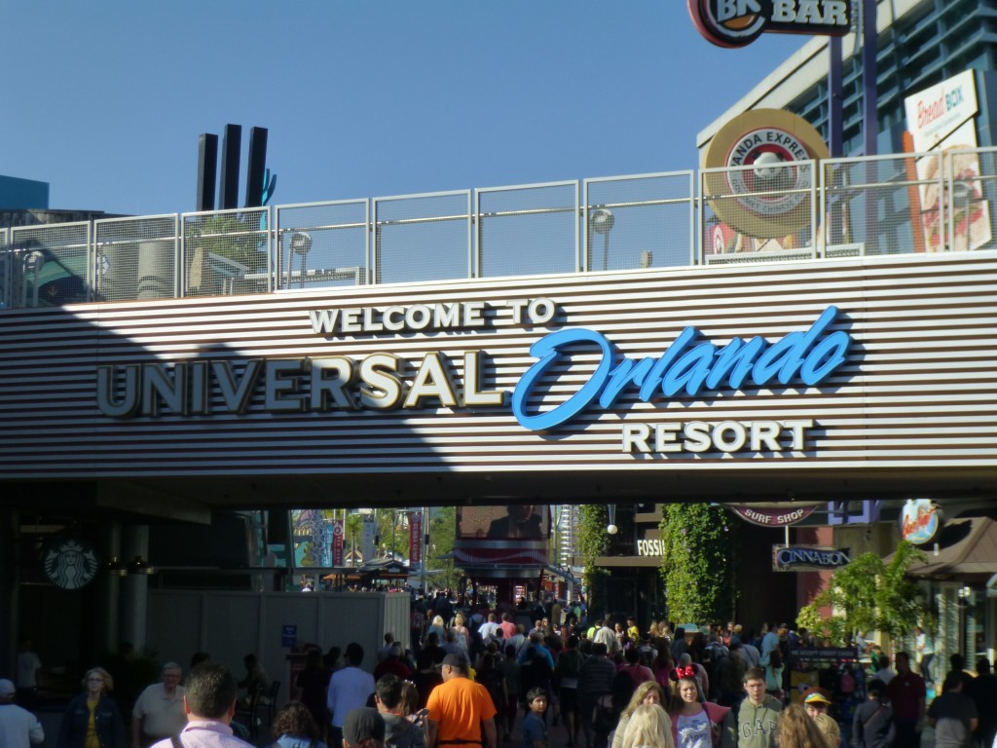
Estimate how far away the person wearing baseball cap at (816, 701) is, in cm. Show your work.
Endpoints: (816, 687), (816, 718)
Real span ~ 26.3 cm
Span in pixels = 718 - 687 = 31 px
Focal length ~ 1340 px
Depth = focal length * real span / span in pixels = 1340 * 26.3 / 31 = 1136.8 cm
